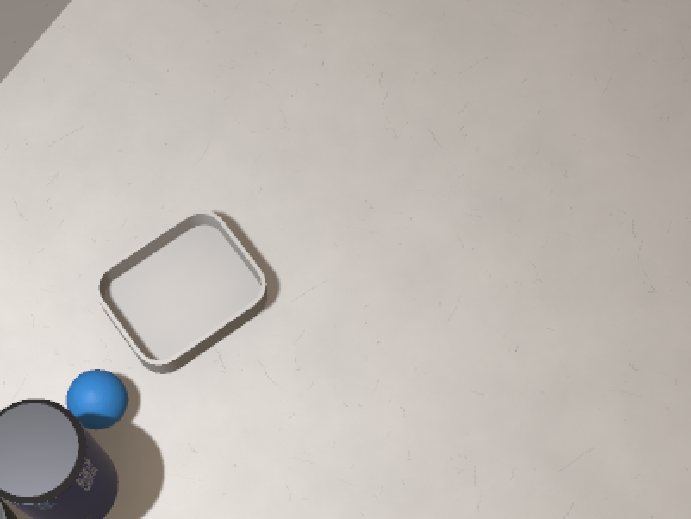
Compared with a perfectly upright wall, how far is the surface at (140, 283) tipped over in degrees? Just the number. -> 90
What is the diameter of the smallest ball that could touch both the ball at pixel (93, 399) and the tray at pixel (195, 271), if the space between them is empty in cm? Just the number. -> 2
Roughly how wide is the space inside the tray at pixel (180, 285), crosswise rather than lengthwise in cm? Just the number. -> 8
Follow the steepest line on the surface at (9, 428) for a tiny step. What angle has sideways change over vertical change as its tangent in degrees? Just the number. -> 90
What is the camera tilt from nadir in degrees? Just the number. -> 22
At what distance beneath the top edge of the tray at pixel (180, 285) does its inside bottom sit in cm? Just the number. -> 2
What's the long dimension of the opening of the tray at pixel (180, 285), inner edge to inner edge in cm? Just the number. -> 10
